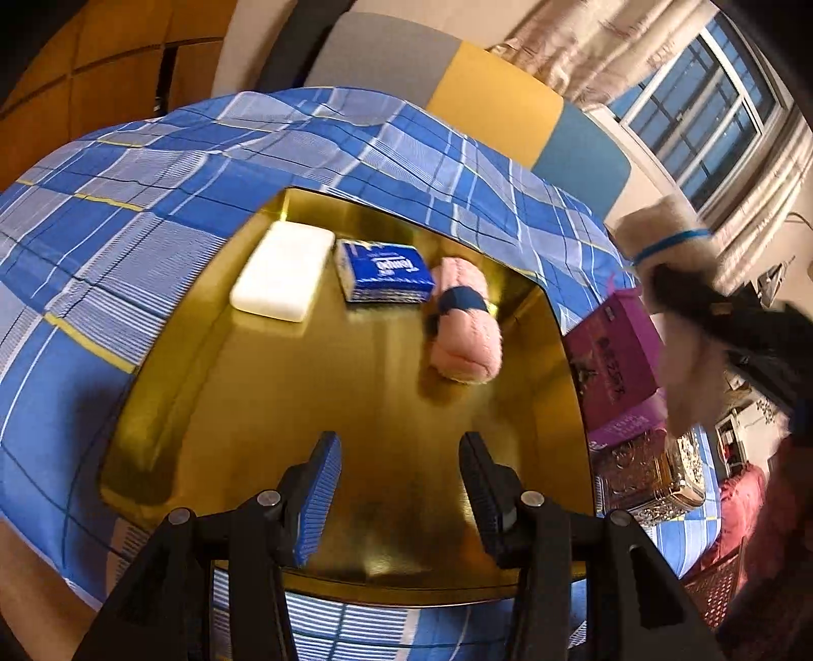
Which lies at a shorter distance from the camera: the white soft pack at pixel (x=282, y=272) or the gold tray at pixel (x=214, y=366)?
the gold tray
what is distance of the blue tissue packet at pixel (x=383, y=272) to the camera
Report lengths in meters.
about 0.233 m
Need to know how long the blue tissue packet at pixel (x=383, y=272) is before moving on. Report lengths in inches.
about 3.0 in
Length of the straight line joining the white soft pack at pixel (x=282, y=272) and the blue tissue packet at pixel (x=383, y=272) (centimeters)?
about 7.7 cm
